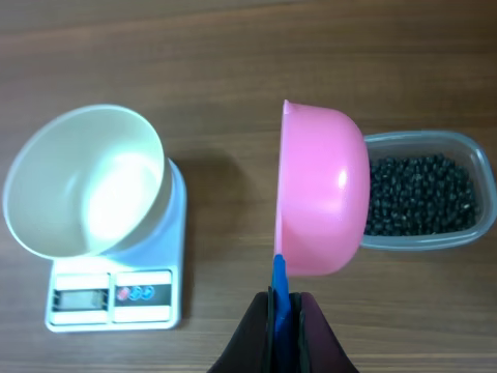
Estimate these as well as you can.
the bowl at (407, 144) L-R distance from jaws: Right 129 millimeters
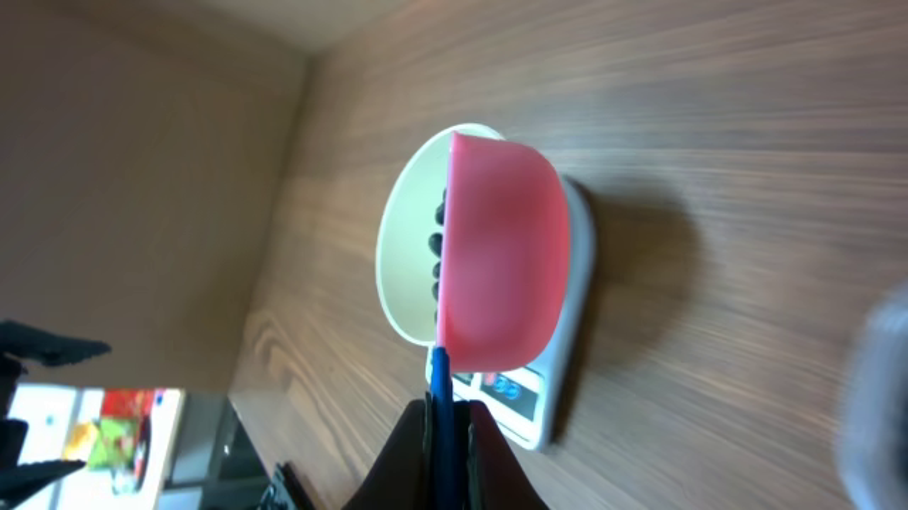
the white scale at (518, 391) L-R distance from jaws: Right 53 millimeters
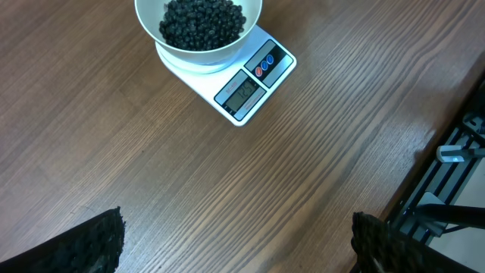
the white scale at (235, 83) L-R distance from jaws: Left 12 millimeters
